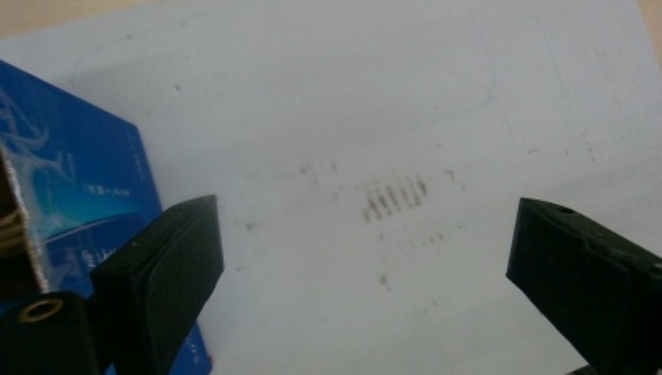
* **camera range to the spot at (42,71):** 12.9 in.
* **camera range to the spot at (431,302):** 13.9 in.
* **camera range to the spot at (522,182):** 14.6 in.
* **camera range to the spot at (278,228):** 13.5 in.
